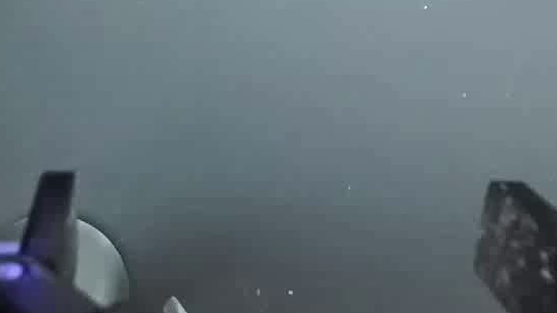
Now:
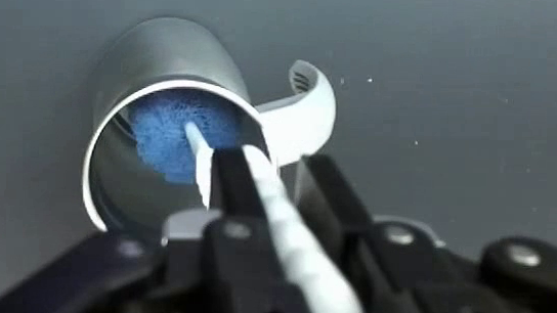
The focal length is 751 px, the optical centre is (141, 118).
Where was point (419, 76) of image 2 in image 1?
[347, 289]
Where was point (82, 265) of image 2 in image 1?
on the gripper
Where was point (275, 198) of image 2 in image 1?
moved
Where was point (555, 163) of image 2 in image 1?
out of view
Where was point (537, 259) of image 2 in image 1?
on the gripper
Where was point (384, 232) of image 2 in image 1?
on the gripper
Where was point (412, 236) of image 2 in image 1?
on the gripper
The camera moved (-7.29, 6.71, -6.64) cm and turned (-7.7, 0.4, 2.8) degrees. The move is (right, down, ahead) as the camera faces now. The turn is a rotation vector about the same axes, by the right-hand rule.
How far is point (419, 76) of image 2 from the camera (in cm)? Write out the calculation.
Match in image 1: (347, 289)
Lens distortion: small
Corrected for the turn = (347, 289) rotated by (7.7, -0.4, -2.8) degrees = (343, 175)
Parallax in y = 175 - 76 = 99 px
Pixels from centre = 175 - 118 = 57 px
Depth = (focal length * move down - pixels from centre * move ahead) / parallax = (751 * 6.71 - 57 * (-6.64)) / 99 = (5039.21 - (-378.48)) / 99 = 5417.69 / 99 = 54.7 cm
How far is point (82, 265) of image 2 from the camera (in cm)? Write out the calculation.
Match in image 1: it moves with the camera, so can't triangulate
Estimated depth ≈ 11.6 cm
